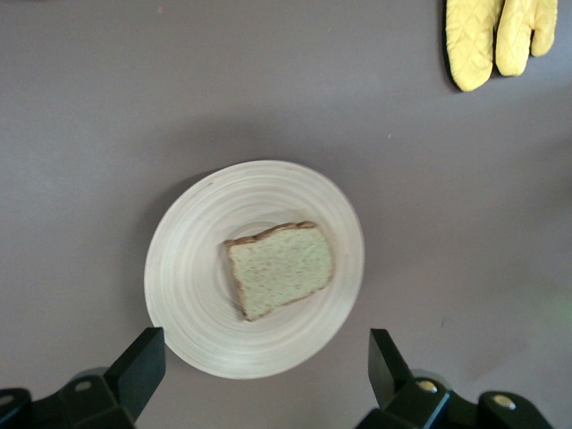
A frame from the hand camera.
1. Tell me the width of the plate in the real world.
about 306 mm
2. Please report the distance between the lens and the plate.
about 463 mm
